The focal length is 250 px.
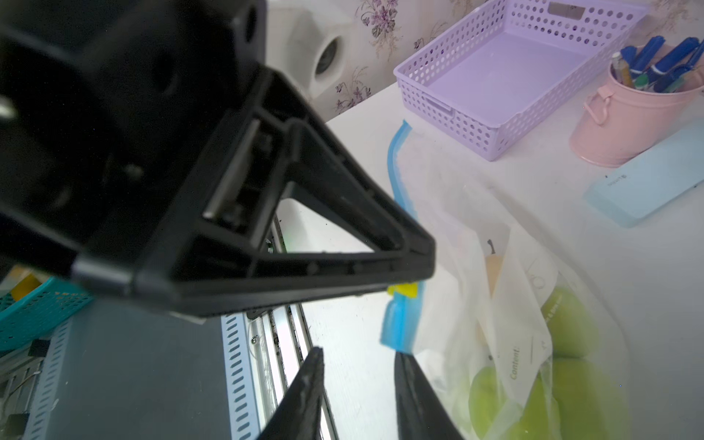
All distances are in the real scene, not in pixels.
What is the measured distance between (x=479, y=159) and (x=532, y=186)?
0.091m

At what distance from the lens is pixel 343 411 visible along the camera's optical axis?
30.8cm

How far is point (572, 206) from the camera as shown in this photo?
1.162 ft

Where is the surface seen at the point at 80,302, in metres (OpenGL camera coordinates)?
(-0.566, -0.161, -0.510)

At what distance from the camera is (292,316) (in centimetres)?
39.1

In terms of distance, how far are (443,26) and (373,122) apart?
0.317 meters

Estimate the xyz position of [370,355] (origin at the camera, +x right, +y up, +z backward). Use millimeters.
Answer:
(23, -171, -331)

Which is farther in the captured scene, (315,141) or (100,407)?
(100,407)

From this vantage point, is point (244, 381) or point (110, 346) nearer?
point (244, 381)

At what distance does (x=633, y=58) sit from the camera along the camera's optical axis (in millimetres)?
314

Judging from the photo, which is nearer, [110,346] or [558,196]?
[558,196]

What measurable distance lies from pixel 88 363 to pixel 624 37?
42.21 inches

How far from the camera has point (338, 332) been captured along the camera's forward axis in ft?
1.171

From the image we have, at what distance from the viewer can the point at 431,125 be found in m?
0.507

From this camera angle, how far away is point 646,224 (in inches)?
12.53

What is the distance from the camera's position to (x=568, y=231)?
339 millimetres

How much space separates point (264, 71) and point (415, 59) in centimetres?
53.8
